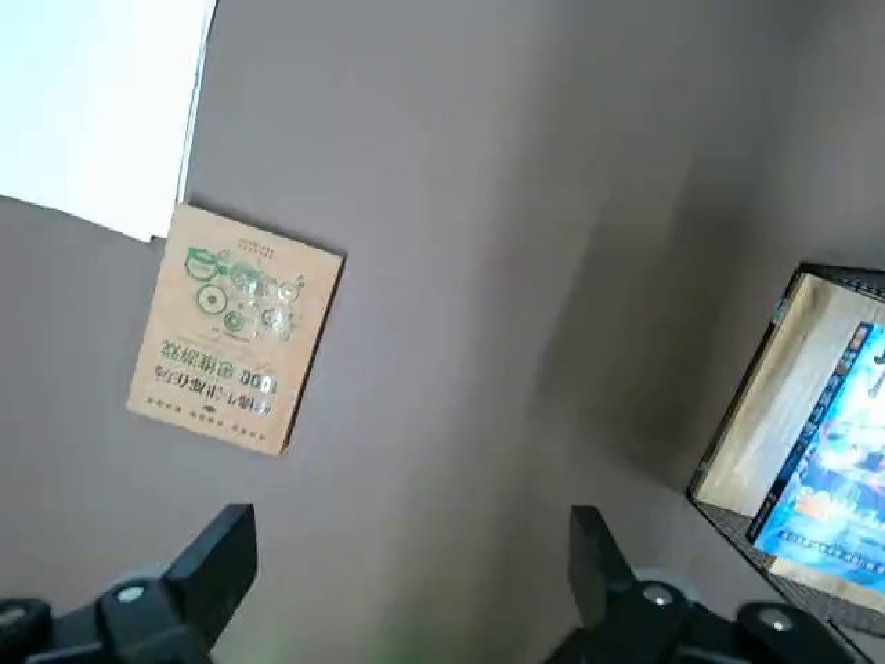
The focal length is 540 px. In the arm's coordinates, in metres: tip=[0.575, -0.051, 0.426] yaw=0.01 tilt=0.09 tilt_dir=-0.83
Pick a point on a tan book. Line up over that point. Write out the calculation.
Tan book: pixel (244, 293)
Going straight down, the gripper lands at: (418, 308)
Error right in the picture ~ -0.178 m
Error up in the picture ~ 0.020 m
Picture right, in the arm's axes = (cos(yaw), sin(yaw)) = (cos(0.01), sin(0.01)) = (1.000, 0.010)
Picture up, in the arm's axes = (-sin(yaw), cos(yaw)) = (-0.010, 1.000)
Move = error right * picture right + error up * picture up = -0.178 * (1.000, 0.010) + 0.020 * (-0.010, 1.000) = (-0.178, 0.018) m
New position = tip + move = (0.575, -0.051) + (-0.178, 0.018) = (0.397, -0.033) m
Length of the move = sqrt((-0.178)**2 + 0.018**2) = 0.179 m
Lined up to begin with (within 0.02 m)? 0.179 >= 0.02, so no
